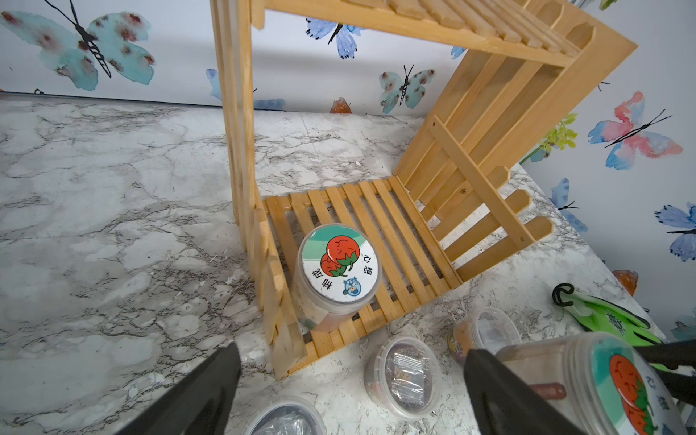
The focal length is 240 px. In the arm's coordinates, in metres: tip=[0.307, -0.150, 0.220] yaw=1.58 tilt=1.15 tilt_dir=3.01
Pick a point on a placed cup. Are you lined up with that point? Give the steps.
Placed cup: at (402, 370)
Spot straight below the gripper: (290, 399)
Error right in the image: about 0.101 m
Error up in the image: about 0.020 m
Image right, in the arm's axes = (cos(yaw), sin(yaw)) = (cos(1.58), sin(1.58)) = (-0.009, 1.000)
Image up, in the arm's axes = (-sin(yaw), cos(yaw)) = (-1.000, -0.009)
Move = error right * image right + error up * image up = 0.101 * (-0.009, 1.000) + 0.020 * (-1.000, -0.009) = (-0.021, 0.101) m
Goal = tip + move = (0.307, -0.150) + (-0.021, 0.101) = (0.286, -0.049) m
Length of the move = sqrt((-0.021)^2 + 0.101^2) = 0.103 m
Lined up (within 0.02 m)? 0.103 >= 0.02, so no
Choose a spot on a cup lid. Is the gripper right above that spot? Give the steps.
Cup lid: at (342, 269)
Spot straight below the gripper: (290, 399)
Error right in the image: about 0.022 m
Error up in the image: about 0.087 m
Image right, in the arm's axes = (cos(yaw), sin(yaw)) = (cos(1.58), sin(1.58)) = (-0.009, 1.000)
Image up, in the arm's axes = (-sin(yaw), cos(yaw)) = (-1.000, -0.009)
Move = error right * image right + error up * image up = 0.022 * (-0.009, 1.000) + 0.087 * (-1.000, -0.009) = (-0.087, 0.021) m
Goal = tip + move = (0.307, -0.150) + (-0.087, 0.021) = (0.220, -0.129) m
Length of the move = sqrt((-0.087)^2 + 0.021^2) = 0.089 m
Lined up (within 0.02 m)? 0.089 >= 0.02, so no
